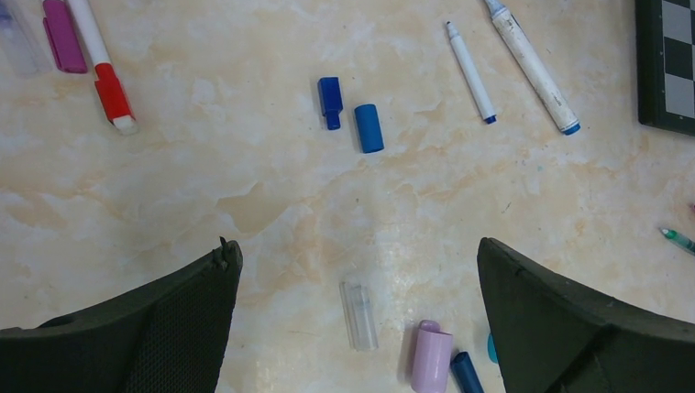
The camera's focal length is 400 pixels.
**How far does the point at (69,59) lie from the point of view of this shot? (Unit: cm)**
22.3 centimeters.

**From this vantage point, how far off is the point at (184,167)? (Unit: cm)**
24.2 centimeters.

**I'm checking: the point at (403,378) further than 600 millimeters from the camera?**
No.

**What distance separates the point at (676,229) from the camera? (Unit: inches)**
13.7 inches.

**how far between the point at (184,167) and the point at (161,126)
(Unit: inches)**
1.1 inches.

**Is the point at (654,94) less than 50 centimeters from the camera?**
Yes.

